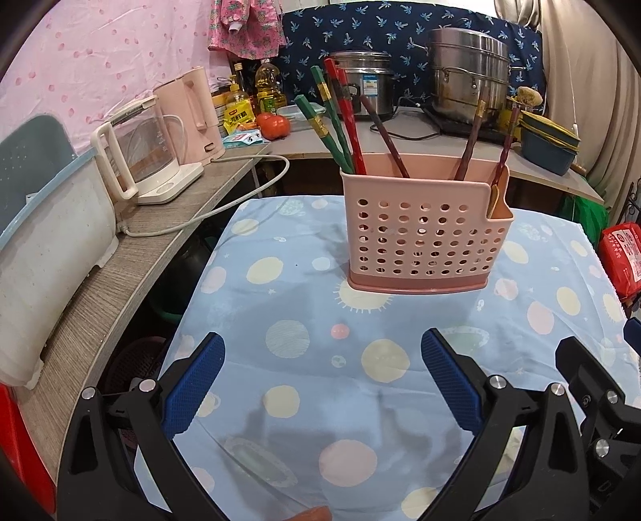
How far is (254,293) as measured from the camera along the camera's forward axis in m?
0.308

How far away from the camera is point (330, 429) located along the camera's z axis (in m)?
0.182

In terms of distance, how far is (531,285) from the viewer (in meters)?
0.250

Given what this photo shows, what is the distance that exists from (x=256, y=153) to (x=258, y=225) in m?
0.220

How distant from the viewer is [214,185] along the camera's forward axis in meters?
0.429

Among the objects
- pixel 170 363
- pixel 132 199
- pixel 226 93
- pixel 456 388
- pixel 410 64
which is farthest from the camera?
pixel 410 64

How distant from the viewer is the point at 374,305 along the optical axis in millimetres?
275

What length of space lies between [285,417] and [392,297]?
17.7 centimetres

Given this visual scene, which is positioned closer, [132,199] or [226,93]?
[132,199]

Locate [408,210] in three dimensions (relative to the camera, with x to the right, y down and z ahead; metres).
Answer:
(0.079, -0.045, 0.209)

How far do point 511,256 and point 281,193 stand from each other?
69.9 centimetres

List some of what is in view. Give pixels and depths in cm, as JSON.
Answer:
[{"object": "pink utensil caddy", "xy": [426, 236], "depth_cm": 22.4}]

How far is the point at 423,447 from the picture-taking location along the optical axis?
155 millimetres

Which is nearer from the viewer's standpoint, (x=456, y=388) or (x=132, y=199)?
(x=456, y=388)

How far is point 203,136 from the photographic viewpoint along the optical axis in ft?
1.607

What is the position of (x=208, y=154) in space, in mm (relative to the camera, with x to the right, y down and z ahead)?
(-276, -261, 523)

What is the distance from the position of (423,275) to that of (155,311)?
0.598 m

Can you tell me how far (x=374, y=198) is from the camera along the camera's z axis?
21.0cm
